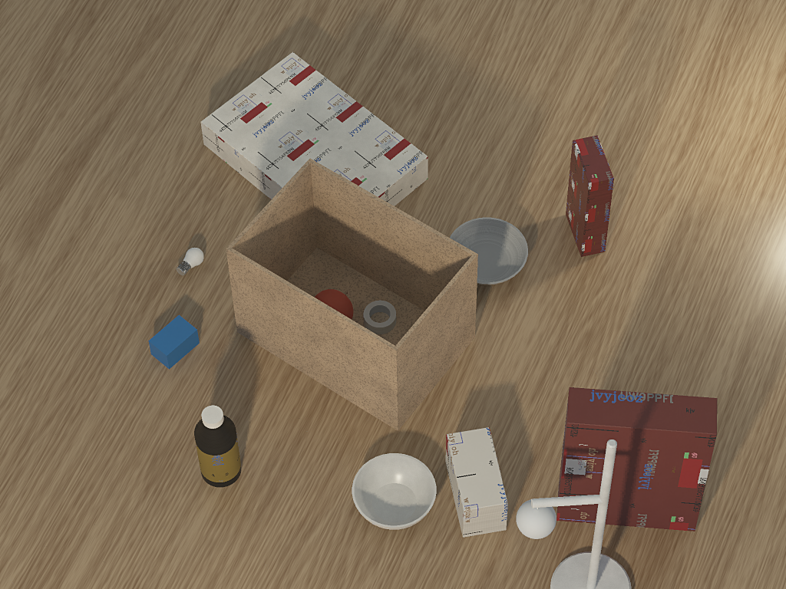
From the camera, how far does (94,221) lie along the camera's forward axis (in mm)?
3353

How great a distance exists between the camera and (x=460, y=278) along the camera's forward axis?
3.026 m

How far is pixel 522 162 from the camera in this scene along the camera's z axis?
340.7 centimetres

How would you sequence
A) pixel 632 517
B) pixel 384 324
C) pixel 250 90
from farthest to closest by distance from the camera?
pixel 250 90
pixel 384 324
pixel 632 517

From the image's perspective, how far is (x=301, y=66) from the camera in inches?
135.71

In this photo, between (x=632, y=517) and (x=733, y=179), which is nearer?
(x=632, y=517)

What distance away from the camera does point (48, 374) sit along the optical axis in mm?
3195

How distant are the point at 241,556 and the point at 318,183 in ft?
1.855

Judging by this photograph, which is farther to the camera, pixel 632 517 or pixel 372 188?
pixel 372 188

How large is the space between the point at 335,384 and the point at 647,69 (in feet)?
2.622

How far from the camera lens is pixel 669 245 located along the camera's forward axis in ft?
10.874

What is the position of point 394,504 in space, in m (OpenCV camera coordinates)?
(0.002, 0.301, 3.061)

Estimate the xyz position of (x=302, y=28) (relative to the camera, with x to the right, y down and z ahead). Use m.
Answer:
(-0.151, -0.445, 3.571)

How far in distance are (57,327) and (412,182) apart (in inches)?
23.55

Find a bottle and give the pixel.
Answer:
[217, 448]

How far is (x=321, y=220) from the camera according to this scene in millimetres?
3243

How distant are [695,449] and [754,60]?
3.016 ft

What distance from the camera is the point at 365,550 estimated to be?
302.5 cm
